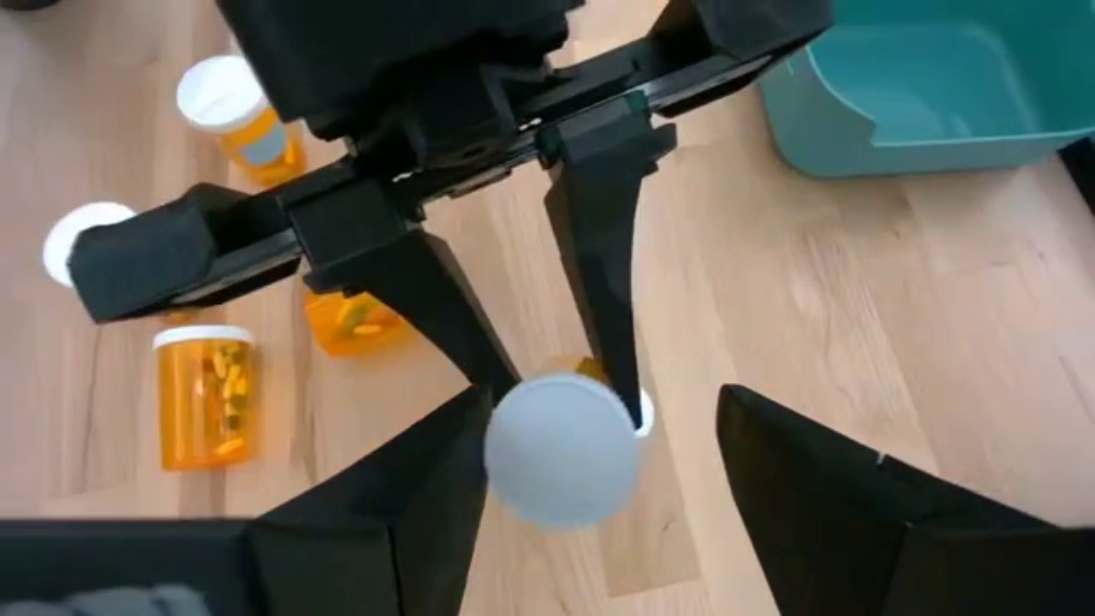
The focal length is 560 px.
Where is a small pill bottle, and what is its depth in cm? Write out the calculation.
Pixel: (202, 351)
Endpoints: (203, 325), (211, 466)
Size in pixels = √((211 − 203)² + (466 − 325)²) = 141 px
Real size ≈ 7.0 cm
Distance from the camera = focal length × real size / size in pixels = 560 × 7.0 / 141 = 27.8 cm
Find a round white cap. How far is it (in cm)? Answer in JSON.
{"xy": [218, 94], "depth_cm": 28.9}
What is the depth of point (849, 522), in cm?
6.7
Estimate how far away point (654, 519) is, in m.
0.28
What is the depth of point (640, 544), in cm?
28.1
